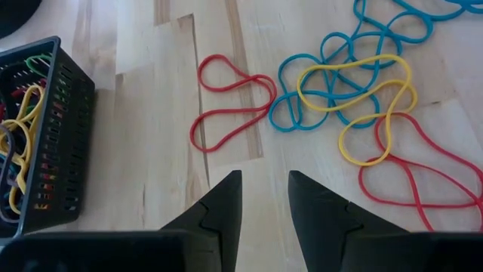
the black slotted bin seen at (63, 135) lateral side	left
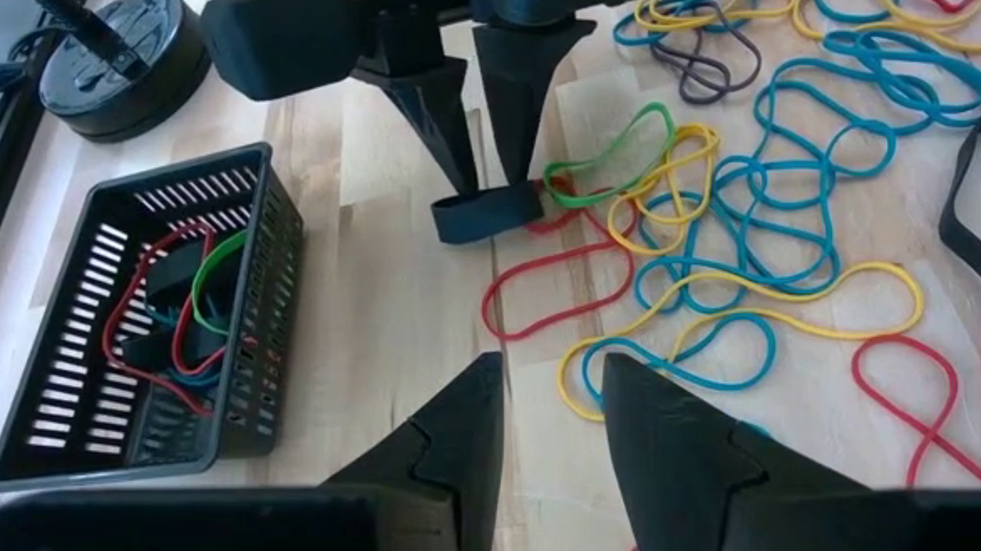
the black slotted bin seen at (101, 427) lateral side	left
